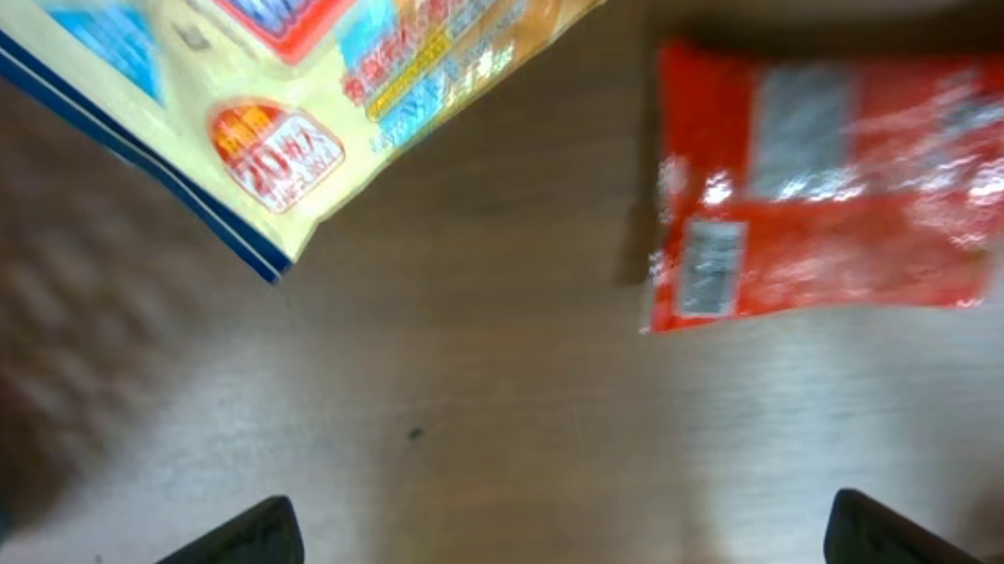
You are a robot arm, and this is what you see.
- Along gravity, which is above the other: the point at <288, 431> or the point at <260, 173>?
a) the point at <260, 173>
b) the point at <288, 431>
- a) the point at <260, 173>
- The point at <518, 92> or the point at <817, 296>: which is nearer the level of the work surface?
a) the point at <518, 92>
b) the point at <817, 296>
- a) the point at <518, 92>
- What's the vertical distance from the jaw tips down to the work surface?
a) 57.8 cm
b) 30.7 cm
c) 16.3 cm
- c) 16.3 cm
